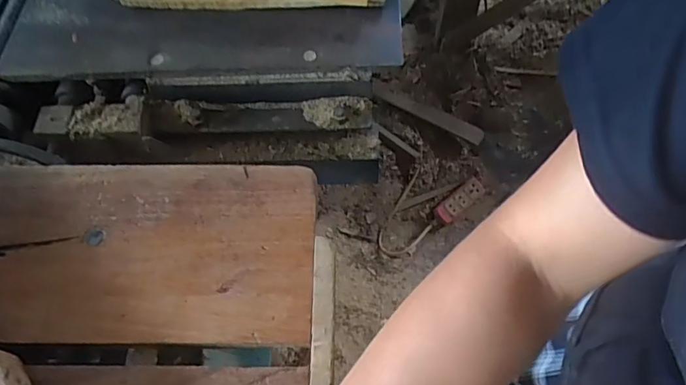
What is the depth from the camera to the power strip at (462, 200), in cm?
141.8
